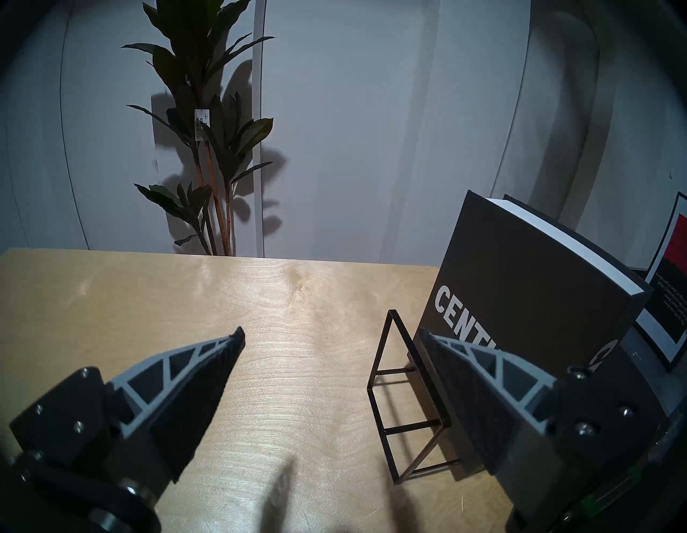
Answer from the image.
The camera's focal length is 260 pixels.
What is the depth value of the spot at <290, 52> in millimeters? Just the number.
1158
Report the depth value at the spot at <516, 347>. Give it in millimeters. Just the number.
174
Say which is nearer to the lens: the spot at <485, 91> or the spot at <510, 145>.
spot at <485, 91>
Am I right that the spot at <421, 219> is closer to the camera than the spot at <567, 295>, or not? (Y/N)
N
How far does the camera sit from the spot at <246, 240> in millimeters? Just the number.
1458
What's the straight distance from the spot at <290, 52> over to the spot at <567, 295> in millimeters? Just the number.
1522
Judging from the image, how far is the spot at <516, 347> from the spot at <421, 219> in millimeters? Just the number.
1364
